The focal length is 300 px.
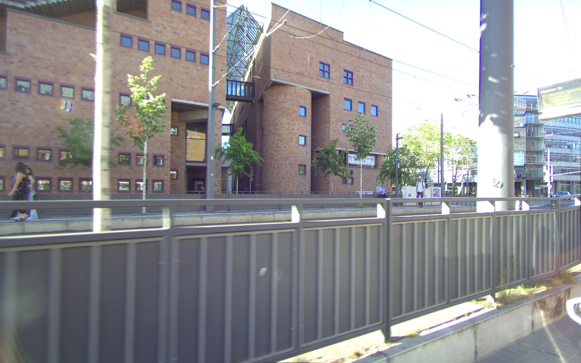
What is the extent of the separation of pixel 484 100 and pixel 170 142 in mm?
28342

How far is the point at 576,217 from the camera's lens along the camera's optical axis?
13.0 feet

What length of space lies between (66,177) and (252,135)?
24622 mm

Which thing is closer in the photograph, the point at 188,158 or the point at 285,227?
the point at 285,227

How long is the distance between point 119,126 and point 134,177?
3.92 m

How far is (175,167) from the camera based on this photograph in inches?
1112

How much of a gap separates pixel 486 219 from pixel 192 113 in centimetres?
2810

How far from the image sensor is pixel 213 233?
805 cm

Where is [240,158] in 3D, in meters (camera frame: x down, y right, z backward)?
(-2.02, -4.29, -24.38)

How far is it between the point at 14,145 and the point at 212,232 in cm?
2058

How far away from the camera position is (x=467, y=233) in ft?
8.56

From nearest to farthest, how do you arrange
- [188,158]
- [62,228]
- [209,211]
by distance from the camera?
1. [62,228]
2. [209,211]
3. [188,158]

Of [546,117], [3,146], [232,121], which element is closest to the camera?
[546,117]

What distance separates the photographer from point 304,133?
116ft

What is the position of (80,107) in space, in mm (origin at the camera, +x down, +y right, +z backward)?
(-5292, -15391, -21569)

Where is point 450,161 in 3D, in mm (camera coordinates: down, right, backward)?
(-4633, 33632, -63445)

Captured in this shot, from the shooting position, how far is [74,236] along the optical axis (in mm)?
7883

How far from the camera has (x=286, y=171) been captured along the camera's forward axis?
34.3m

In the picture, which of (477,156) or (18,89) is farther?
(18,89)

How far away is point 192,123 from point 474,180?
34.7 m

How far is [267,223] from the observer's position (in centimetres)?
1106

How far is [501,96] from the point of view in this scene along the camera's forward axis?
3290 millimetres
